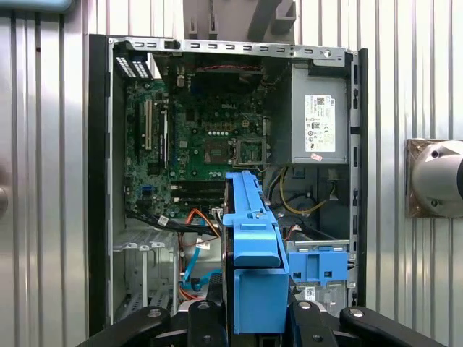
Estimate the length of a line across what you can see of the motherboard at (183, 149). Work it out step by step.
Actual span ≈ 24.6 cm
Opposite edges: (126, 148), (267, 151)
Span in the image = sqrt((267 - 126)^2 + (151 - 148)^2) = 141 px
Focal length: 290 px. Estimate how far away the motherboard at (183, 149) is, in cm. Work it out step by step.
Depth = focal length * actual span / span in the image = 290 * 24.6 / 141 = 50.6 cm
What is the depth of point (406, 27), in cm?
57.5
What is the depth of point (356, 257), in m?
0.388
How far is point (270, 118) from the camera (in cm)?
51.0
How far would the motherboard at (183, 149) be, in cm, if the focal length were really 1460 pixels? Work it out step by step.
Depth = focal length * actual span / span in the image = 1460 * 24.6 / 141 = 254.7 cm
